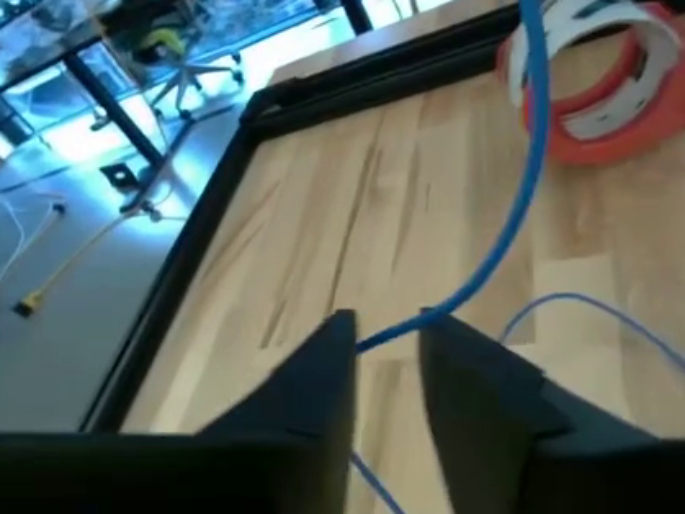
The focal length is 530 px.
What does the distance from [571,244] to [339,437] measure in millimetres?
262

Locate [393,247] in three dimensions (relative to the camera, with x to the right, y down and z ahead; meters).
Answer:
(0.034, -0.006, 0.359)

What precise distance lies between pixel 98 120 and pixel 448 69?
12.192ft

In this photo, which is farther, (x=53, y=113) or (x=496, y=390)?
(x=53, y=113)

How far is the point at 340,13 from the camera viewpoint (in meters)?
3.112

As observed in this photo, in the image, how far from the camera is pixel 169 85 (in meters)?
3.135

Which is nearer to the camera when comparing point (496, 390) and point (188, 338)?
point (496, 390)

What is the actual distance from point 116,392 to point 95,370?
168.0 centimetres

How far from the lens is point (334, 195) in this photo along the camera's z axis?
43.4 cm

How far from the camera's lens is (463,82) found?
45.8 centimetres

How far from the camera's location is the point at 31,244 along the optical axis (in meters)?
2.933

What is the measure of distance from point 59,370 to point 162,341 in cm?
184.0

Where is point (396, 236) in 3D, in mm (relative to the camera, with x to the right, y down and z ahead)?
(37, -14, 365)

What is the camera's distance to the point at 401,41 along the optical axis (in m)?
0.550

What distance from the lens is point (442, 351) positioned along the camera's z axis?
84 millimetres

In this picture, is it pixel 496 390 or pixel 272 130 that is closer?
pixel 496 390

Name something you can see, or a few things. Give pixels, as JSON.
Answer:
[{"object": "thin cord", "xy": [537, 144]}]

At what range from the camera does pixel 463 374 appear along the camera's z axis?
75 mm
